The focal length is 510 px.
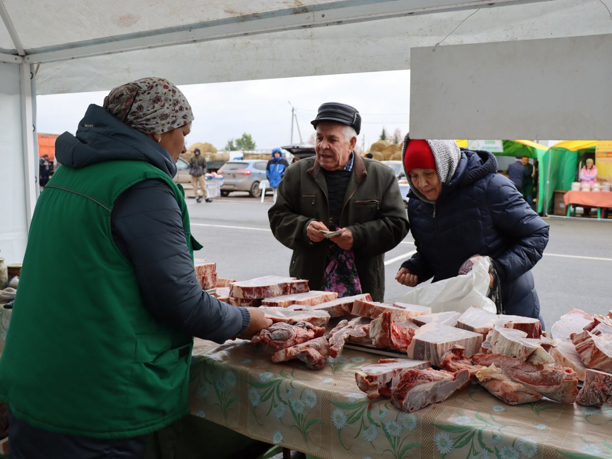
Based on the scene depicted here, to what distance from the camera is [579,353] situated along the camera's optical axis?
164cm

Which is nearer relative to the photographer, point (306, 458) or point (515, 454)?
point (515, 454)

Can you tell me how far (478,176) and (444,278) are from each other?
1.90 feet

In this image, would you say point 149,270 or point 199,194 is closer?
point 149,270

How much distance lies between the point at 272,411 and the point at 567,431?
2.75ft

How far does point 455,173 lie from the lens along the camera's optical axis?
8.54 ft

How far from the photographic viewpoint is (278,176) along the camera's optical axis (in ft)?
55.6

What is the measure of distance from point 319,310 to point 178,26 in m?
2.01

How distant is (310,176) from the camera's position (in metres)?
3.13

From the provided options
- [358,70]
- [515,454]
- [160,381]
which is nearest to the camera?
[515,454]

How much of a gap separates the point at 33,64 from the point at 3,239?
1.30m

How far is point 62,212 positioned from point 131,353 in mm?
441

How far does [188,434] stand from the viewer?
221 cm

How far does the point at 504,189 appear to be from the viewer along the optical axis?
2.56 m

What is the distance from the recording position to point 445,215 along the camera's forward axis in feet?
8.72

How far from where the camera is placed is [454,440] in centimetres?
132

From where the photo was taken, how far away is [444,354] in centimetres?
162

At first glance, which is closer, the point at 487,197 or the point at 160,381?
the point at 160,381

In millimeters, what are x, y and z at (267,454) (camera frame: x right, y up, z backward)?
(-180, -1050, -2402)

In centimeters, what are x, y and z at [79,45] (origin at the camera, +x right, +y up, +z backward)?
(-152, 123, -348)

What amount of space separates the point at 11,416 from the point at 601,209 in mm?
15822

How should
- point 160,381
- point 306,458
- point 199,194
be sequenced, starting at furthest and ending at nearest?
point 199,194 → point 306,458 → point 160,381

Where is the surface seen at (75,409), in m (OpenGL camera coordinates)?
(-0.65, -0.51, -1.46)
